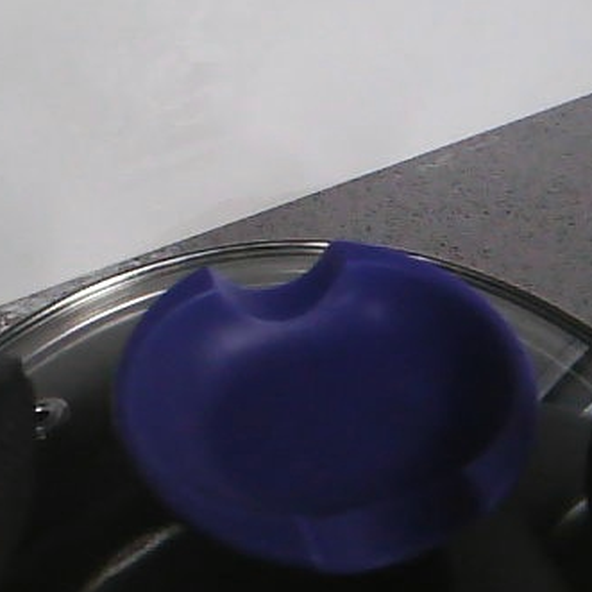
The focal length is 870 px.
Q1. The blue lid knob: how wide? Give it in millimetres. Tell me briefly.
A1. Roughly 59mm.

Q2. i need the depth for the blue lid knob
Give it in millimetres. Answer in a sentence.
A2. That's 134mm.

